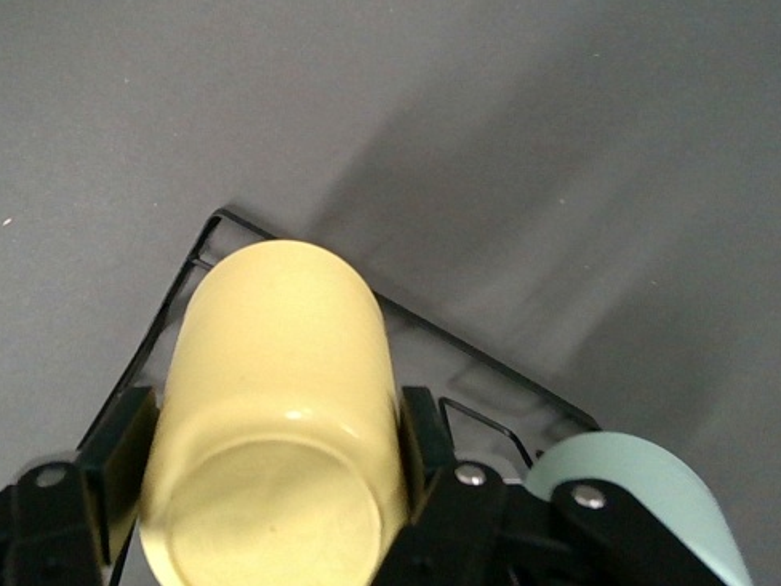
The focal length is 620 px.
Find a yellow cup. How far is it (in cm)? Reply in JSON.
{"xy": [274, 476], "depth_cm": 12.5}
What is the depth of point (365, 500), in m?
0.126
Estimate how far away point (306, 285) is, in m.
0.179
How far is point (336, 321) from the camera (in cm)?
16.5
